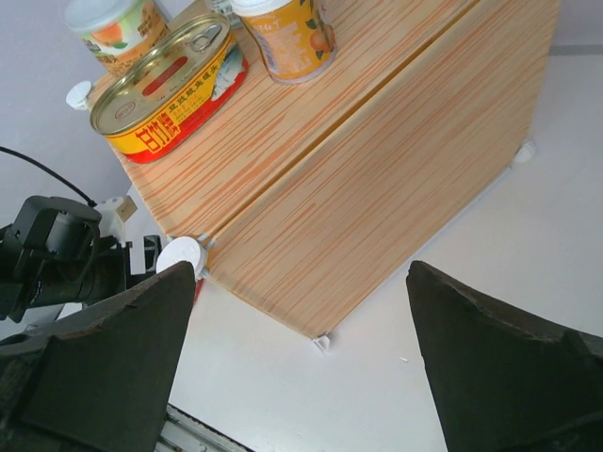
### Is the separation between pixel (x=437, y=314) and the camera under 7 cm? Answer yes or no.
no

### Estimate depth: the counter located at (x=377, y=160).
The counter located at (x=377, y=160) lies at roughly 32.4 cm from the camera.

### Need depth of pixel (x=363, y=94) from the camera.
In this image, the depth of pixel (x=363, y=94) is roughly 26.7 cm.

